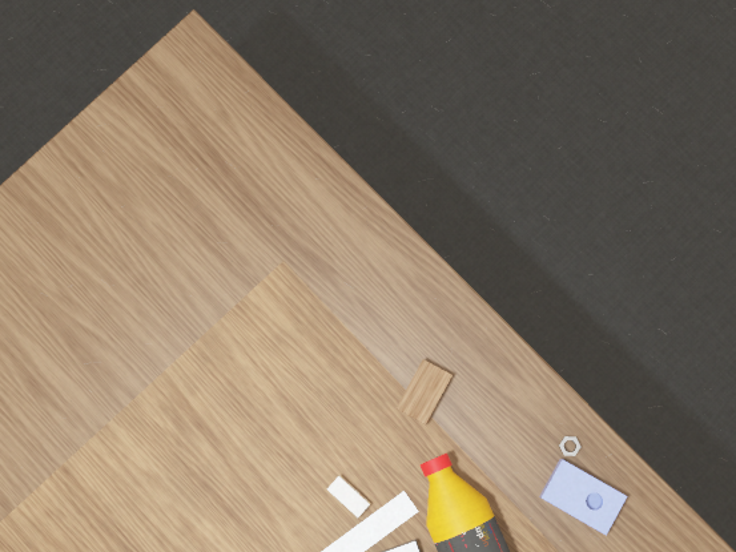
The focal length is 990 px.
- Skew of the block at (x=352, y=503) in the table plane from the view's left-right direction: 42°
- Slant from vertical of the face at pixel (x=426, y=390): 90°
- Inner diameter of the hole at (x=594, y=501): 0.017 m
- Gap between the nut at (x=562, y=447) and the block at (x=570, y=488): 0.005 m
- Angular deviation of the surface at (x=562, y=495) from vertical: 90°
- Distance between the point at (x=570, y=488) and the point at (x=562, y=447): 0.043 m
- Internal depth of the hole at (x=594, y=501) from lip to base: 0.014 m
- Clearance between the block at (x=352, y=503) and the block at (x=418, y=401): 0.089 m
